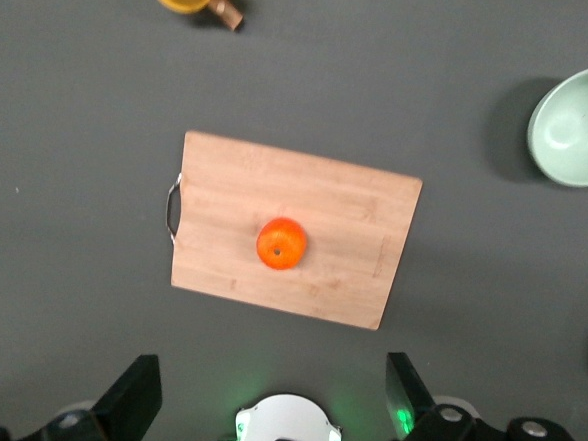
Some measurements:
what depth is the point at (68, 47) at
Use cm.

53.2 centimetres

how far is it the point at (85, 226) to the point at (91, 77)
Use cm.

21.9 centimetres

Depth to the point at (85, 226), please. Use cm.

60.0 centimetres

